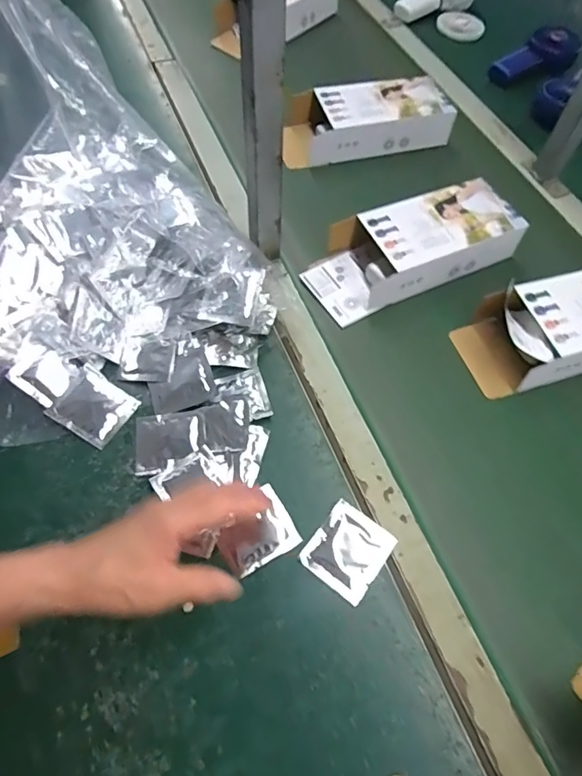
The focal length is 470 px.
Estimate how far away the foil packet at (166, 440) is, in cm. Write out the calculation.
Edge pixels: (135, 445), (198, 445)
Actual size ≈ 6.5 cm
Size in the image = 198 - 135 = 63 px
Distance from the camera = focal length × actual size / size in the image = 470 × 6.5 / 63 = 48.5 cm
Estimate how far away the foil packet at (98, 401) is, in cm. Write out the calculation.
Edge pixels: (66, 391), (119, 430)
Actual size ≈ 6.8 cm
Size in the image = √((119 - 66)² + (430 - 391)²) = 66 px
Distance from the camera = focal length × actual size / size in the image = 470 × 6.8 / 66 = 48.4 cm
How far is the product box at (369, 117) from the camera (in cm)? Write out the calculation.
Edge pixels: (282, 132), (453, 105)
Actual size ≈ 27.2 cm
Size in the image = √((453 - 282)² + (132 - 105)²) = 173 px
Distance from the camera = focal length × actual size / size in the image = 470 × 27.2 / 173 = 73.9 cm
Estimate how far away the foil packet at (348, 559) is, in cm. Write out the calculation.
Edge pixels: (372, 520), (325, 584)
Actual size ≈ 7.4 cm
Size in the image = √((372 - 325)² + (584 - 520)²) = 79 px
Distance from the camera = focal length × actual size / size in the image = 470 × 7.4 / 79 = 44.0 cm
